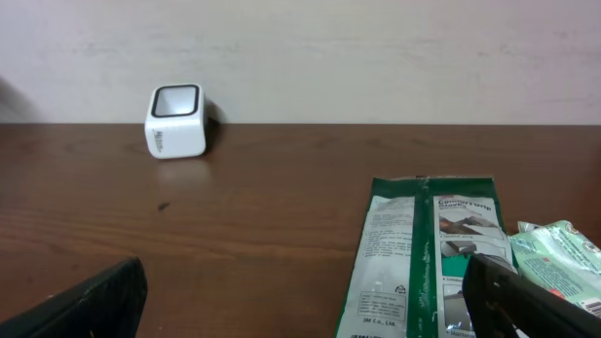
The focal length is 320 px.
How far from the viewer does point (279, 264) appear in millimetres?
318

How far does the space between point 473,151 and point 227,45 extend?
1.477 ft

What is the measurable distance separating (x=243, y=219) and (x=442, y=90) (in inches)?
16.76

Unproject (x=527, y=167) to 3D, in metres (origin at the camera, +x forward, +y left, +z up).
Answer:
(0.463, -0.335, 0.003)

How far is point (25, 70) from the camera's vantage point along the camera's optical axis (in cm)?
59.7

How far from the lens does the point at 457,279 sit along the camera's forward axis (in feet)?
0.793

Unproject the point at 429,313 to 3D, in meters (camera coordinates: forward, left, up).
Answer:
(0.222, -0.091, -0.102)

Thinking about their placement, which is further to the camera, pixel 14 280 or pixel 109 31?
pixel 109 31

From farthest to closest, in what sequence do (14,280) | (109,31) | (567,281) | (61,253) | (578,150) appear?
(109,31) > (578,150) > (61,253) > (14,280) > (567,281)

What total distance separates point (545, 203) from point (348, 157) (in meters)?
0.263

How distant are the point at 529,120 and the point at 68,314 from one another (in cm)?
71.4

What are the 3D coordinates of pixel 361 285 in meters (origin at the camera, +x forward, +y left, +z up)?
(0.258, -0.050, -0.096)

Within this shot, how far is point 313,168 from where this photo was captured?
0.477m

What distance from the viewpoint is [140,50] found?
56.3cm

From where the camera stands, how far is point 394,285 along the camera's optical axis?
250 mm

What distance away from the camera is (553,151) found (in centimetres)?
50.1

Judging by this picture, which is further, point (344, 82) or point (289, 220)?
point (344, 82)

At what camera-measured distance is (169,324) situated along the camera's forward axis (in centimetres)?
26.4

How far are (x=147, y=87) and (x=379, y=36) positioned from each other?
435 millimetres

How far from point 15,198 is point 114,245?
207mm

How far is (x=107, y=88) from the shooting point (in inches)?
23.83

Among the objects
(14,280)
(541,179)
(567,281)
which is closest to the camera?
(567,281)

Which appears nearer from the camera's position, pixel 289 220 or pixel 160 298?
pixel 160 298
